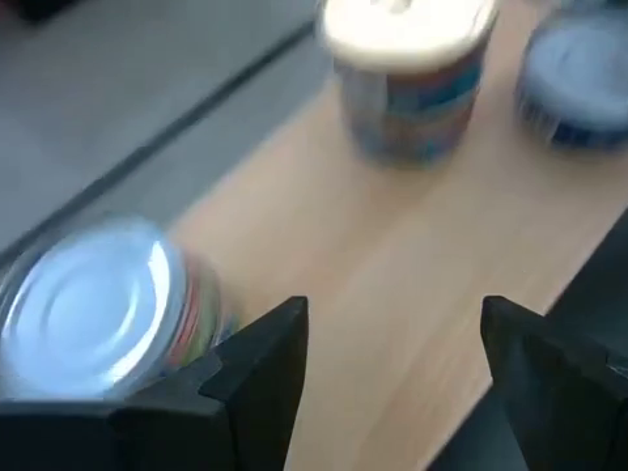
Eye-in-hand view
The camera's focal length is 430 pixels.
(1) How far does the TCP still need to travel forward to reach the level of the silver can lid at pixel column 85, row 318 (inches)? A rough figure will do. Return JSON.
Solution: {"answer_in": 2}
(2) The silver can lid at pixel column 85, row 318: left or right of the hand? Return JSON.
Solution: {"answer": "left"}
